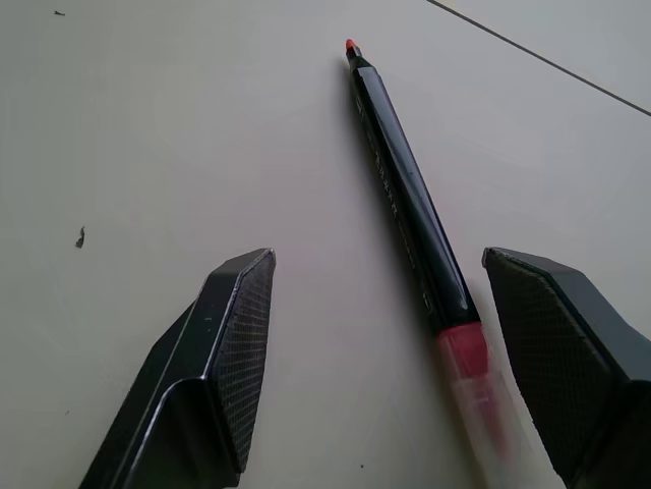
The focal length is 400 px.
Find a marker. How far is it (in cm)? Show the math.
Position in the image: (453, 318)
Endpoints: (413, 270), (453, 255)
Apparent size = √((453 − 413)² + (270 − 255)²) = 43 px
Real size ≈ 1.1 cm
Depth = focal length × real size / apparent size = 400 × 1.1 / 43 = 10.2 cm
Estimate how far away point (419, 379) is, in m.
0.099
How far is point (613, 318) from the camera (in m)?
0.062
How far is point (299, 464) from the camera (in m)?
0.085
